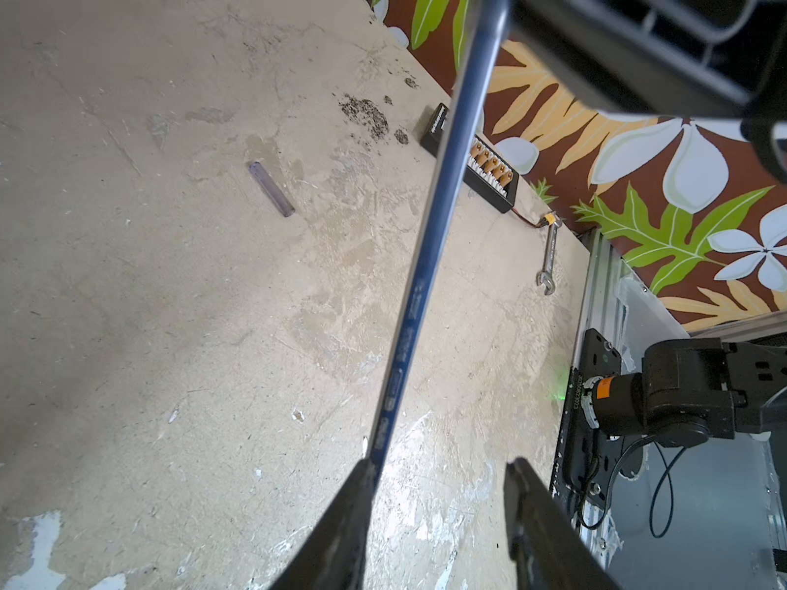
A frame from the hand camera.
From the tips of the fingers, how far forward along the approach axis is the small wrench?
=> 349 mm.
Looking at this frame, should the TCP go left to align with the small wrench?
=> No.
